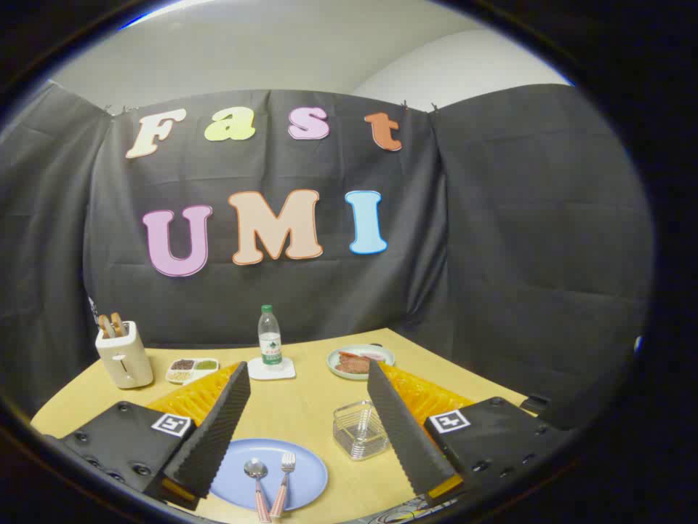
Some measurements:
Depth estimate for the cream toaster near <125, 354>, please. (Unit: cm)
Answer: roughly 34.0 centimeters
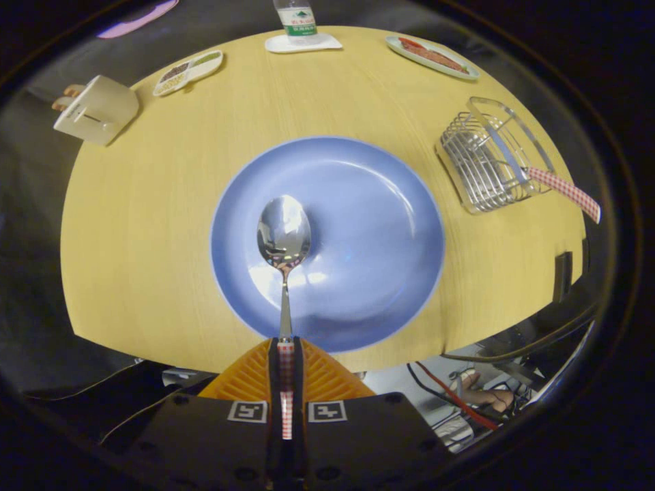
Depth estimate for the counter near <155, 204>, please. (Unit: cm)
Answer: roughly 20.9 centimeters
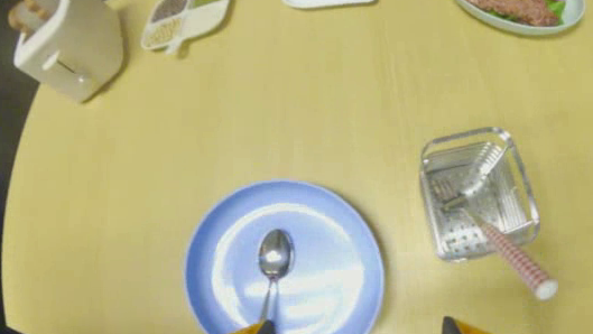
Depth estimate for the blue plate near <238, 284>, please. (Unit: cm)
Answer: roughly 34.7 centimeters
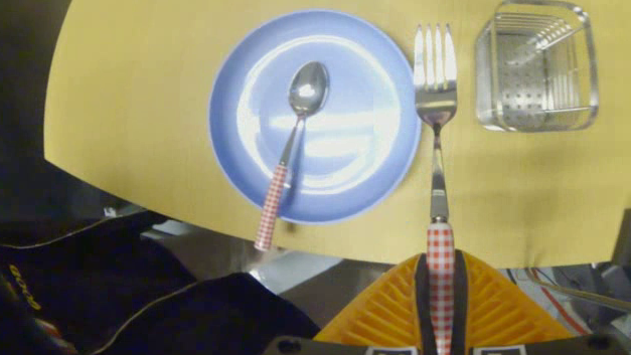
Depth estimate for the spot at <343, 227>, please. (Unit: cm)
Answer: roughly 31.3 centimeters
